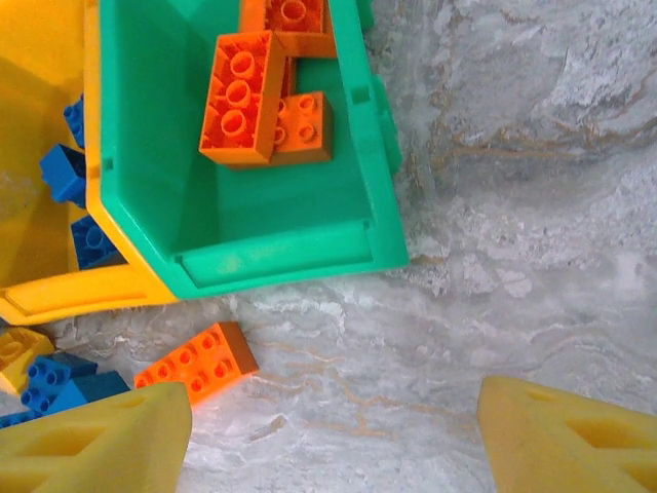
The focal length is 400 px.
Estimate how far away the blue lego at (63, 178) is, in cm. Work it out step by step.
True size ≈ 3.6 cm
Opposite edges: (63, 145), (63, 201)
Size in the image = 201 - 145 = 56 px
Depth = focal length · true size / size in the image = 400 · 3.6 / 56 = 25.7 cm
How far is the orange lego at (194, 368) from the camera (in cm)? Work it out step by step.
True size ≈ 2.9 cm
Opposite edges: (182, 347), (210, 394)
Size in the image = √((210 - 182)² + (394 - 347)²) = 55 px
Depth = focal length · true size / size in the image = 400 · 2.9 / 55 = 21.1 cm
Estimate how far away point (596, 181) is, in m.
0.18
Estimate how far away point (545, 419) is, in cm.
6.9
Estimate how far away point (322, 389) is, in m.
0.21
